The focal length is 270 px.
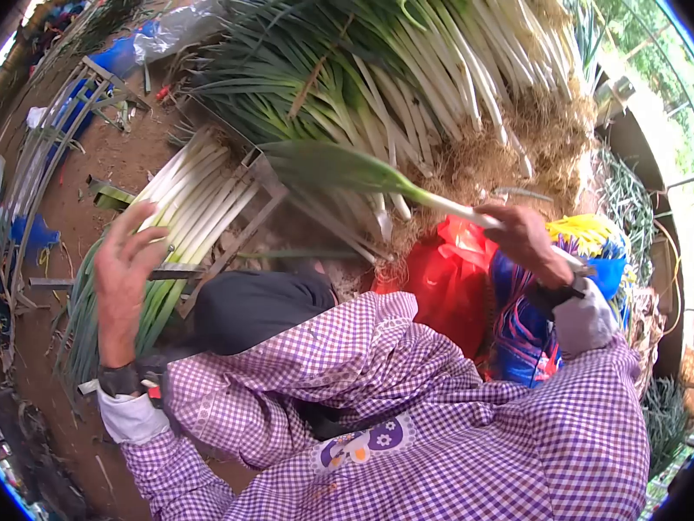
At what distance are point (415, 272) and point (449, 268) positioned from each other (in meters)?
0.108

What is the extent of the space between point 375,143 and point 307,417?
579 mm

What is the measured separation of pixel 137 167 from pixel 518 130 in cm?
130.0

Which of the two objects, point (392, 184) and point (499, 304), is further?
point (499, 304)

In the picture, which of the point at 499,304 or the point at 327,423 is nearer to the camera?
the point at 327,423

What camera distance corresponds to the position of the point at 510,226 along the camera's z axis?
309 millimetres

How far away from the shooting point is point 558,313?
280 millimetres

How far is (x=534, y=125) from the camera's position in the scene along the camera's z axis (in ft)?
1.342

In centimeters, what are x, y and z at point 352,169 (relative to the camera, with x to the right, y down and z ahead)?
(1.1, -18.7, 52.7)

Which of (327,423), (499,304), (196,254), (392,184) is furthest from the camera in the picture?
(499,304)

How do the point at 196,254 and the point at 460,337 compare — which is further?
the point at 460,337

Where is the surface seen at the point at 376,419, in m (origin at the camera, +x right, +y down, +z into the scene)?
(0.048, 0.255, 0.373)

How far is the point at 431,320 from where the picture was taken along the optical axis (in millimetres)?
788

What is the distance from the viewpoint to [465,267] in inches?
28.44

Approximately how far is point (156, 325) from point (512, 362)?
2.909ft

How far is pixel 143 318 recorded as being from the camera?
0.513 metres

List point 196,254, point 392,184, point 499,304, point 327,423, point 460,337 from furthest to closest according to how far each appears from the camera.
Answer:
point 460,337, point 499,304, point 196,254, point 392,184, point 327,423

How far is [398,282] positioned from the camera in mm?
768

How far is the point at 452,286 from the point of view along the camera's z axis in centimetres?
73.8

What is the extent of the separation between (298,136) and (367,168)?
0.962 feet

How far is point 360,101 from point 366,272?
0.475m

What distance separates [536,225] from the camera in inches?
11.51

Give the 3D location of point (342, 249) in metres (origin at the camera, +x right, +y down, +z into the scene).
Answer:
(-0.013, -0.034, 0.805)
